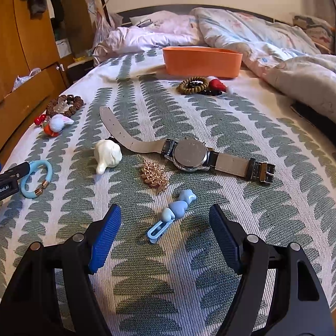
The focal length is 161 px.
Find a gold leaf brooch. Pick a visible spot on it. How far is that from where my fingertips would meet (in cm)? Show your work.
Where the fingertips would meet: pixel (165, 210), depth: about 12.9 cm
Gold leaf brooch: pixel (154, 177), depth: about 15.8 cm
Ahead = object depth - fingertip depth = 15.8 - 12.9 = 2.9 cm
Right of the fingertips: about -1.1 cm
Down from the fingertips: about -2.5 cm
Distance = sqrt(ahead^2 + right^2 + down^2) = sqrt(2.9^2 + (-1.1)^2 + (-2.5)^2) = 4.0 cm
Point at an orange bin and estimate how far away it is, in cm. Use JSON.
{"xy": [202, 62], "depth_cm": 29.8}
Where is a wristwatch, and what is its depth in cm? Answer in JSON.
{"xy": [190, 155], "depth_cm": 15.9}
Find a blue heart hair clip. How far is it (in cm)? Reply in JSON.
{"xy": [171, 216], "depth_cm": 12.2}
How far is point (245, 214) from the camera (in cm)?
11.9
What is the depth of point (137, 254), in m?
0.115
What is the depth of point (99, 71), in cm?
53.7
